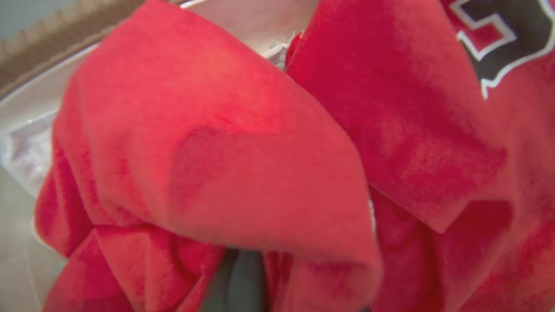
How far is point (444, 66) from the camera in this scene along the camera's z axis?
0.230ft

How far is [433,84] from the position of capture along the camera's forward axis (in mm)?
71

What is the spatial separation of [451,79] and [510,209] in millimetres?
53

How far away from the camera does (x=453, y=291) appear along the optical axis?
0.080 m

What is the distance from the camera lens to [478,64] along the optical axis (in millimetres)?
87

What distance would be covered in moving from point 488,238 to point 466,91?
0.058 m

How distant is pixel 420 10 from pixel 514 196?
0.076 meters

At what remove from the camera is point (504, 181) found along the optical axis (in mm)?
73

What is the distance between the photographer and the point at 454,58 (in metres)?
0.070

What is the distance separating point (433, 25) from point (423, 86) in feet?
0.070

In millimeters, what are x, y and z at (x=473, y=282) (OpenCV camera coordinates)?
(77, 53, 79)

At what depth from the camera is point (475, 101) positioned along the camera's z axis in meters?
0.072

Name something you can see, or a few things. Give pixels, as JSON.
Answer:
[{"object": "crumpled garment", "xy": [243, 173]}]

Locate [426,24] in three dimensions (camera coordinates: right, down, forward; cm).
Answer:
(5.1, -4.3, 7.1)

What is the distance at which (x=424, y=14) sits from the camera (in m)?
0.071
